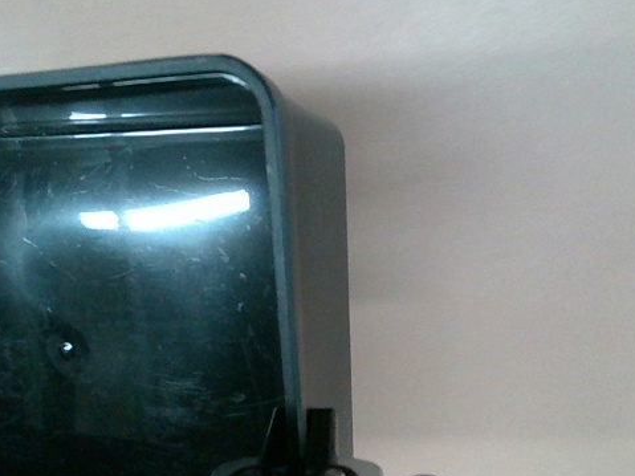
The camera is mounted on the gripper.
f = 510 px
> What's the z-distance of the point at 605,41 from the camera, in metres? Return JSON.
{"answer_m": 0.262}
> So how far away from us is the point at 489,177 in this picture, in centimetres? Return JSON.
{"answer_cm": 29.0}
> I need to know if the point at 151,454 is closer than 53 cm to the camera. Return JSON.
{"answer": true}
